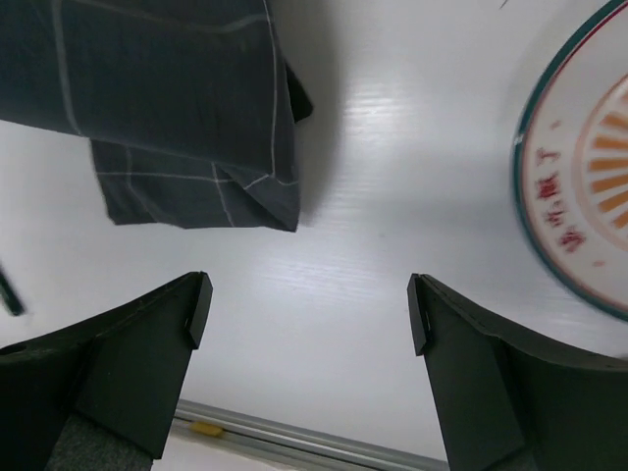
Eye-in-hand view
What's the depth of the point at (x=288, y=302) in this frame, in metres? approx. 0.324 m
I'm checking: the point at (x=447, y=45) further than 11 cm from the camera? yes
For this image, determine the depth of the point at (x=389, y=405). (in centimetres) approx. 32.2 cm
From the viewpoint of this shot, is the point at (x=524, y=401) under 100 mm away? yes
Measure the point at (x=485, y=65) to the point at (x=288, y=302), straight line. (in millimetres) approx. 224 mm
